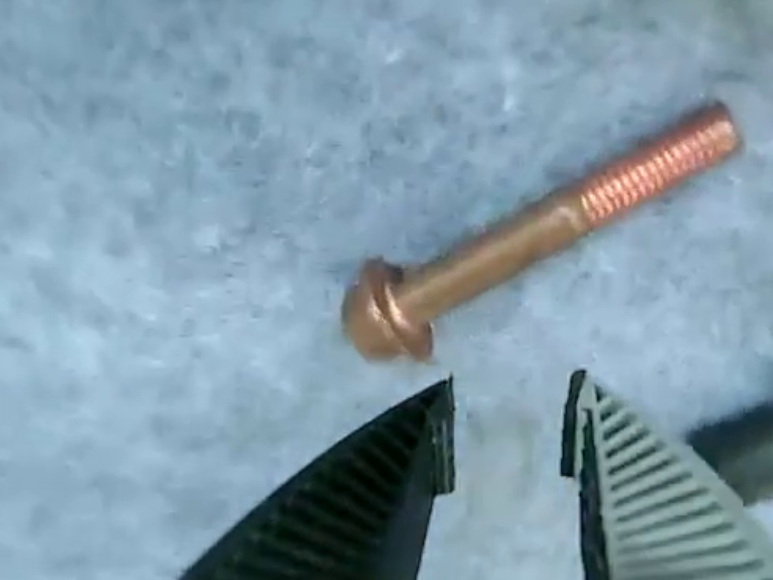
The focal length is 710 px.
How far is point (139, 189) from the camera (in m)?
0.122
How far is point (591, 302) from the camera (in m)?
0.132
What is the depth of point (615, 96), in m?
0.110
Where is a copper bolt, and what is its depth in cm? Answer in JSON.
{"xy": [531, 233], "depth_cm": 12.0}
